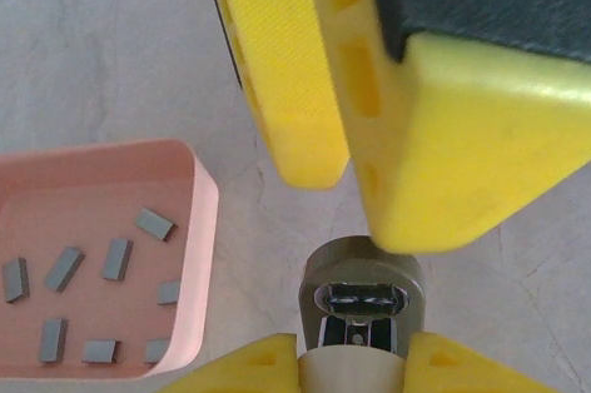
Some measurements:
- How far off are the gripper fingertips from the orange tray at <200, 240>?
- 20.1 cm
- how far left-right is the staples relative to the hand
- Left: 17.9 cm
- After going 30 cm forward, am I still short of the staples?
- No
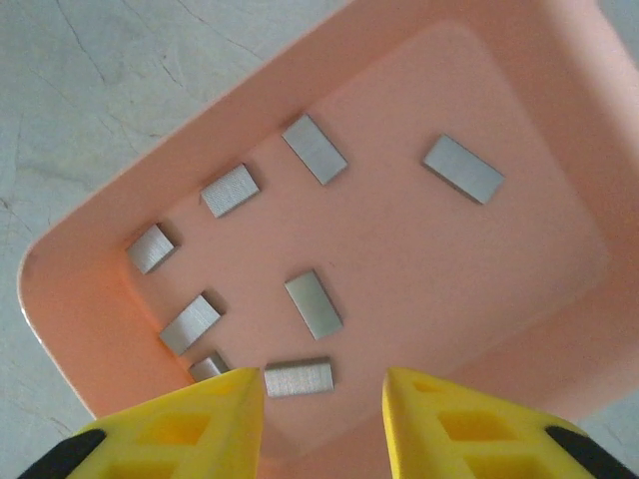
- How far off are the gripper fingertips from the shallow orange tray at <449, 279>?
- 7.9 cm
